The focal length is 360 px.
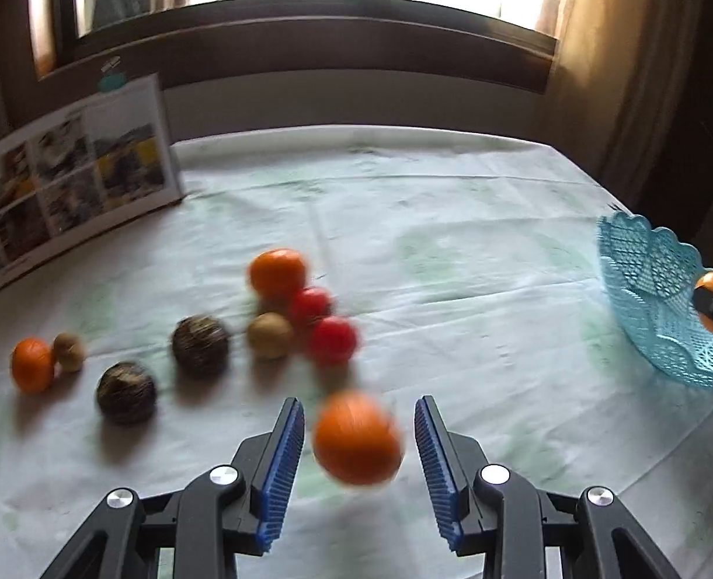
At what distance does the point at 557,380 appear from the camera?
208 millimetres

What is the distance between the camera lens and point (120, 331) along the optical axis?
0.701 feet

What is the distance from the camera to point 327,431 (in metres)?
0.12

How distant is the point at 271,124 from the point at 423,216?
0.48 m

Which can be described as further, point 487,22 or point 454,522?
point 487,22

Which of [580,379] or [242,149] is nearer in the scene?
[580,379]

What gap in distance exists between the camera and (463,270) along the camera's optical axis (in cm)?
28.1

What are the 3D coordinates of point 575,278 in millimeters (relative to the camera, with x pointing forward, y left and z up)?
(290, -202, 14)

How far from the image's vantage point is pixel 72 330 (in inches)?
8.27

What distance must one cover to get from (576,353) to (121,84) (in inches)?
18.01

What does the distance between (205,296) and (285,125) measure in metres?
0.55

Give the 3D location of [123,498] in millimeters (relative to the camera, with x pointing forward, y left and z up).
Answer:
(59, 54, -46)

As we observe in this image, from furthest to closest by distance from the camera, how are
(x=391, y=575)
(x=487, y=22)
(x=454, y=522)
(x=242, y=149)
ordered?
(x=487, y=22) → (x=242, y=149) → (x=391, y=575) → (x=454, y=522)

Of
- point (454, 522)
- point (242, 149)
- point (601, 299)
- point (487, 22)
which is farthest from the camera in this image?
point (487, 22)

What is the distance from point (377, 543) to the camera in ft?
0.45

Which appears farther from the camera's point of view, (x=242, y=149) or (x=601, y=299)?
(x=242, y=149)

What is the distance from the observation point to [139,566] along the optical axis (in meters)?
0.05

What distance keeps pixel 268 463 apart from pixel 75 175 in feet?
1.12

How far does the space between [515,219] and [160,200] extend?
36.6 centimetres

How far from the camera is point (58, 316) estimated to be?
0.22 metres

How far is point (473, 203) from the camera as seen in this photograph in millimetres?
363

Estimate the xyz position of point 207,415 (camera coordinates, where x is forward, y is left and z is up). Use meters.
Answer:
(0.179, 0.084, -0.069)

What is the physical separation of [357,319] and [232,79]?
1.962 feet
